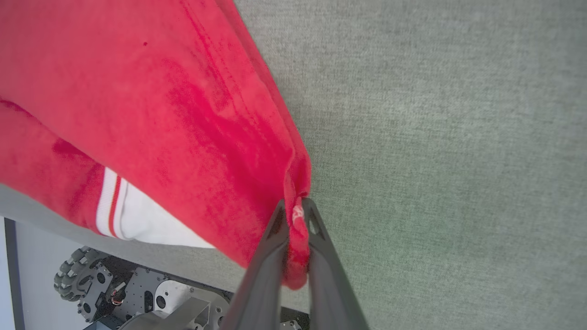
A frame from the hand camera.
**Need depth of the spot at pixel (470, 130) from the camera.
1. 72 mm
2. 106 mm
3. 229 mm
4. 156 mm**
2. 106 mm

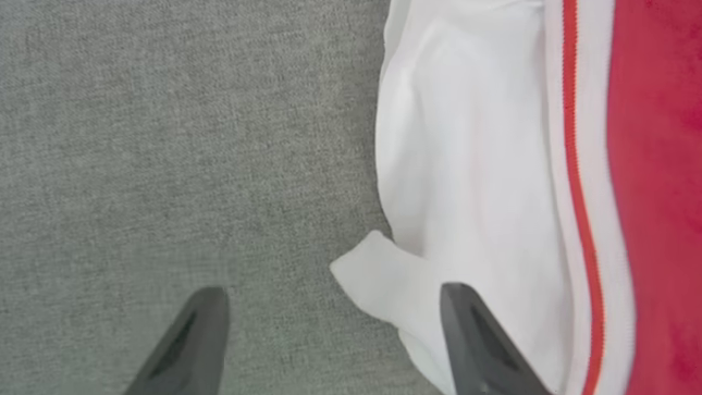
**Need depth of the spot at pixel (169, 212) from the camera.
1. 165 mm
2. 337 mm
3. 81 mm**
1. 165 mm

